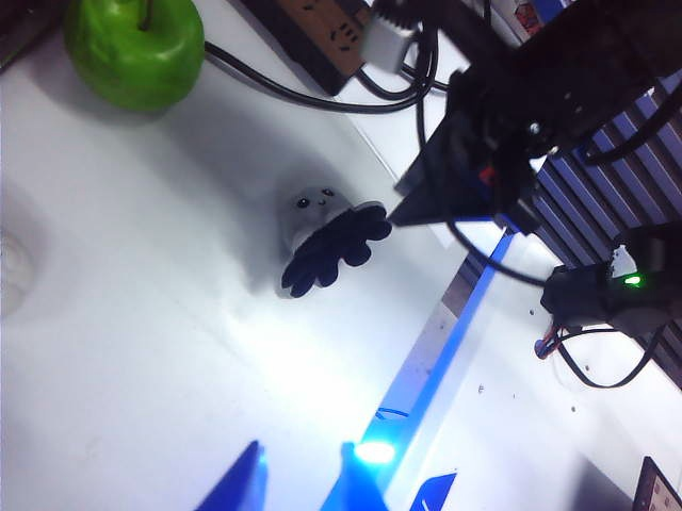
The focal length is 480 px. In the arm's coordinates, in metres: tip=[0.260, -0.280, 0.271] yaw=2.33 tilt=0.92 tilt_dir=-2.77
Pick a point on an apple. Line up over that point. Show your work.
Apple: at (135, 50)
Spot straight below the gripper: (155, 425)
Gap right in the image ≈ -0.050 m
Gap up in the image ≈ 0.203 m
Image right, in the arm's axes = (cos(yaw), sin(yaw)) = (cos(2.33), sin(2.33)) = (-0.688, 0.725)
Image up, in the arm's axes = (-sin(yaw), cos(yaw)) = (-0.725, -0.688)
Move = gap right × image right + gap up × image up = -0.050 × (-0.688, 0.725) + 0.203 × (-0.725, -0.688) = (-0.113, -0.176) m
Target = tip + move = (0.260, -0.280) + (-0.113, -0.176) = (0.147, -0.456) m
Distance to move = √((-0.113)² + (-0.176)²) = 0.209 m
Lined up before the move (within 0.02 m)? 0.209 ≥ 0.02, so no
